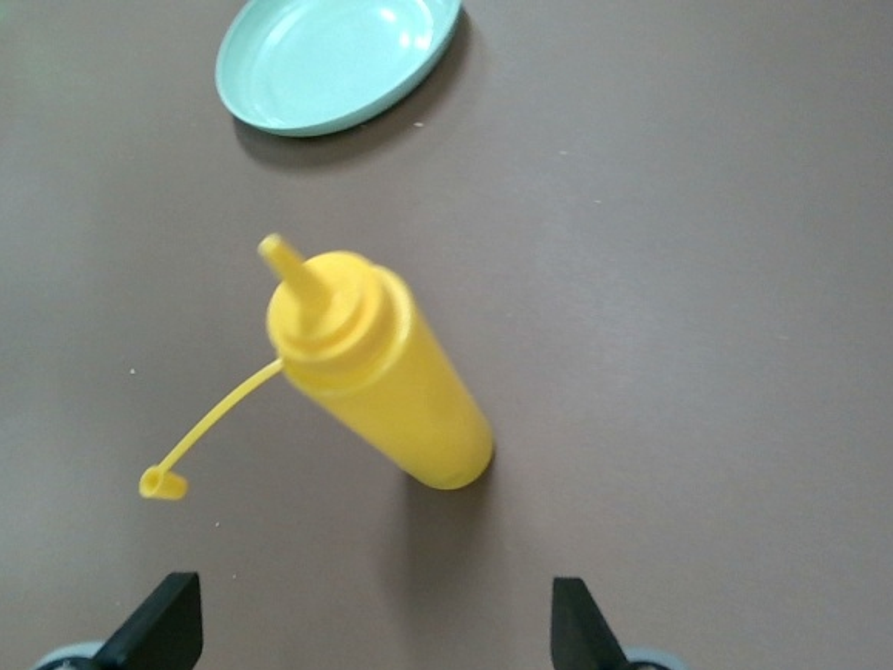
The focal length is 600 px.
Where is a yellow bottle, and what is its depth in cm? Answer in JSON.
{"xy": [358, 348], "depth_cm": 17.3}
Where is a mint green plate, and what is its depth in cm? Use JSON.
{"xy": [306, 68], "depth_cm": 46.0}
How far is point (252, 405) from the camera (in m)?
0.36
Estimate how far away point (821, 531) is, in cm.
24.3
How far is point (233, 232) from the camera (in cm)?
42.3
